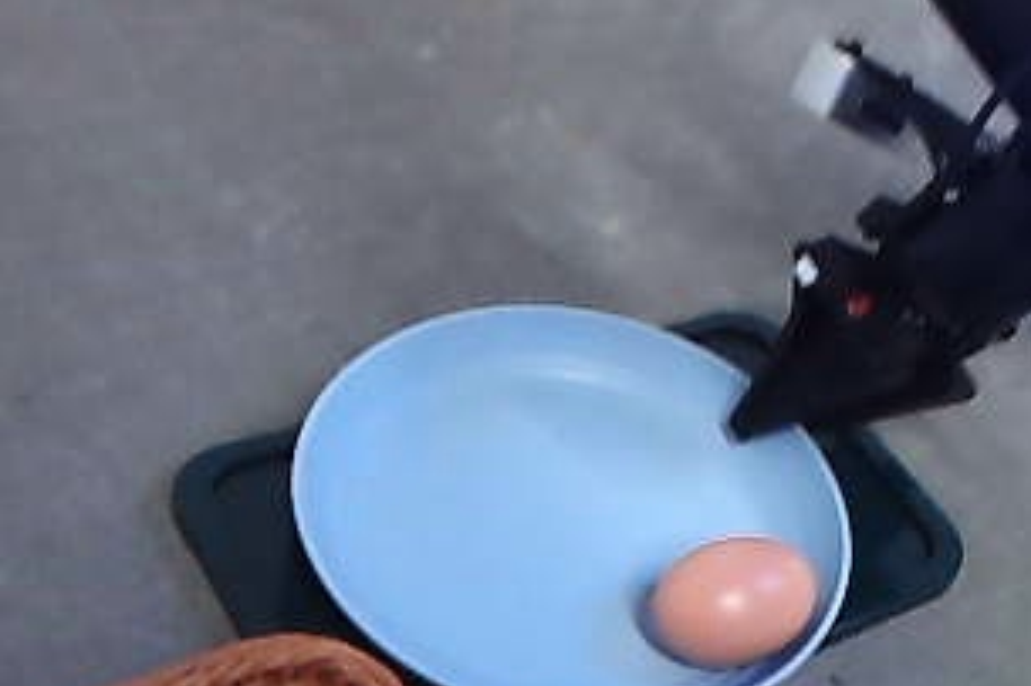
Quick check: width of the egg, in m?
0.060 meters

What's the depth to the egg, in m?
0.534 meters

